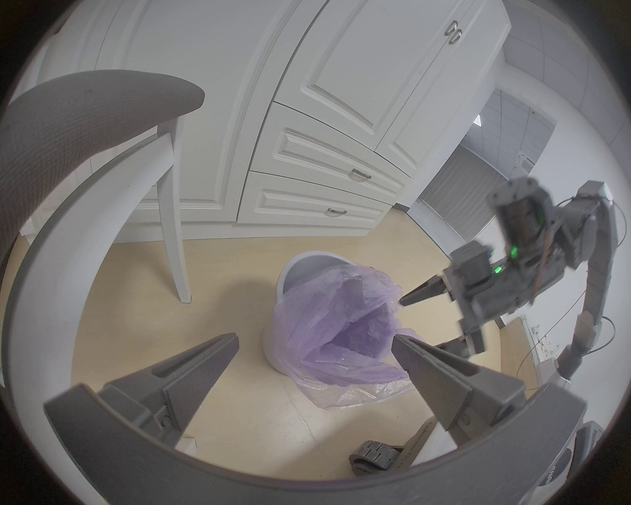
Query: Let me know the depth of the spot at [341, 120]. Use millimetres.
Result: 405 millimetres.
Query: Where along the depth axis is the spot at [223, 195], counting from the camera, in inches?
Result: Depth: 16.8 inches.
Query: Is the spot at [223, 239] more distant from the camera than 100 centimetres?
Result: no
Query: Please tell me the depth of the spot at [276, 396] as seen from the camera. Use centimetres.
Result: 31.1 centimetres, roughly.
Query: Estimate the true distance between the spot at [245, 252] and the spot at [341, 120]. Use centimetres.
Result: They're about 51.6 centimetres apart.
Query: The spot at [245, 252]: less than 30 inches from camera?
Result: yes
